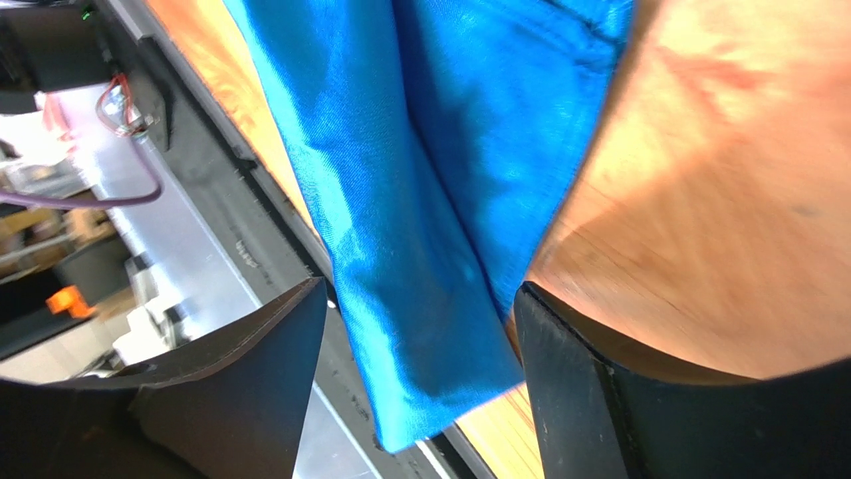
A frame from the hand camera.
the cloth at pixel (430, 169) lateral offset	right: 4 mm
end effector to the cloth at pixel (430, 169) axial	41 mm
